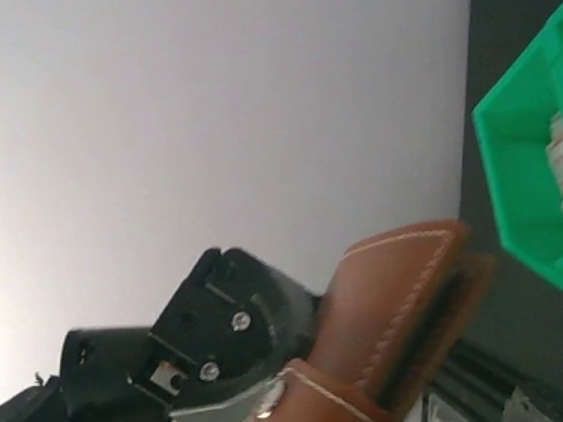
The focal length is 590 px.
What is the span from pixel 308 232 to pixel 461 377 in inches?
10.33

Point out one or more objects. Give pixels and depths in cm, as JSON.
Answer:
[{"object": "card holder", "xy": [374, 364], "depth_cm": 12.2}]

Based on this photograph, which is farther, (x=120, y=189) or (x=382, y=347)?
(x=120, y=189)

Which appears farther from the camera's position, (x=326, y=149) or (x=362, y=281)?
(x=326, y=149)

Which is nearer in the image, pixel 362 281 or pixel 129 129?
pixel 362 281

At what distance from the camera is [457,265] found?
128mm

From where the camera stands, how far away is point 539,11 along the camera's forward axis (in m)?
0.601

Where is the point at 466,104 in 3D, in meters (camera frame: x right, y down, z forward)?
(0.236, -0.136, 0.754)

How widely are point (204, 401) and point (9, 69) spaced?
63.3 cm

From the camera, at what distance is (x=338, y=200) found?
79.2 centimetres

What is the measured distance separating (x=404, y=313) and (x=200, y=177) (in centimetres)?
64.8

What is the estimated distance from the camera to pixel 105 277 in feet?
2.431

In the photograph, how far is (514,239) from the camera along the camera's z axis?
1.653ft

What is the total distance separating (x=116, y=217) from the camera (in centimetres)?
73.9

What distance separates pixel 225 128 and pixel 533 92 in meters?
0.378

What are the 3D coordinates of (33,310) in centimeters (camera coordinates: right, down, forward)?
(-31.0, 12.4, 72.7)

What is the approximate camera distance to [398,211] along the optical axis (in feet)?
2.650

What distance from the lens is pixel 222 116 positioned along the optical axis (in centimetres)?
75.7
